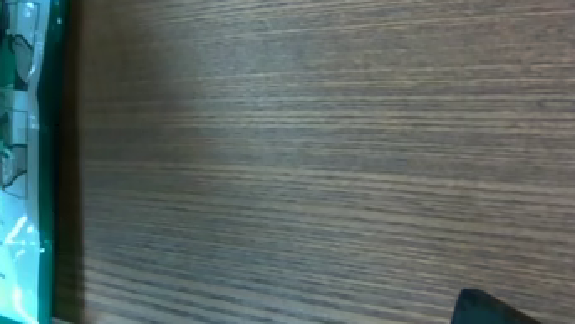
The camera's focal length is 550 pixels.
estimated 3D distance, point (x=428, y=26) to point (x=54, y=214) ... 17.8 centimeters
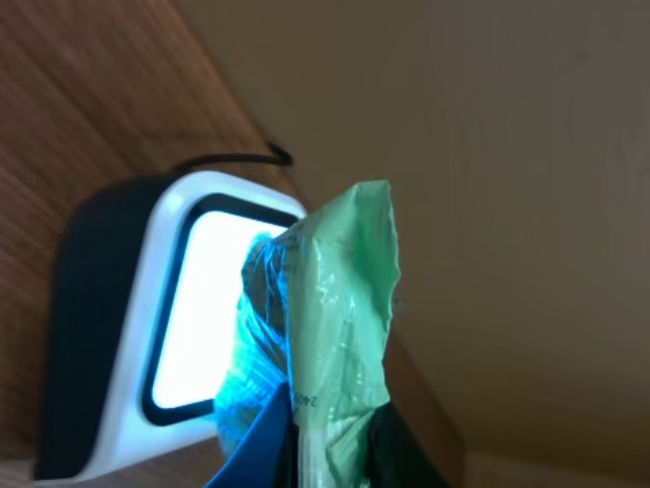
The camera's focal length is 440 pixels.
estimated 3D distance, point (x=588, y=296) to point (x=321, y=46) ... 27.5 centimeters
